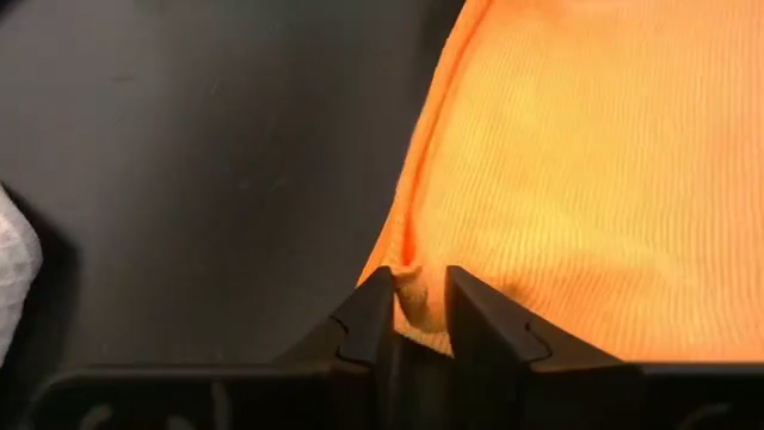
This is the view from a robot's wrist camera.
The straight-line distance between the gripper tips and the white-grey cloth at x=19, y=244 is 16.6 cm.
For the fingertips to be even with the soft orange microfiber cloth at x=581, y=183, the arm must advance 4.0 cm.
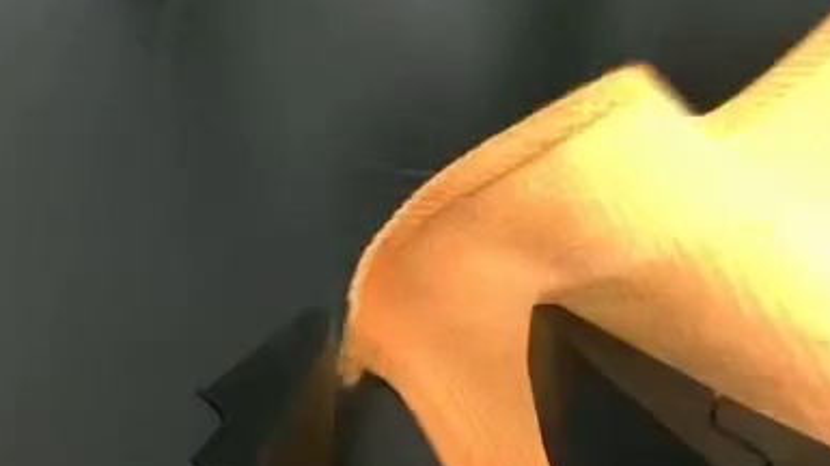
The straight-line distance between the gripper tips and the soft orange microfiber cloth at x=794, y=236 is 6.6 cm.
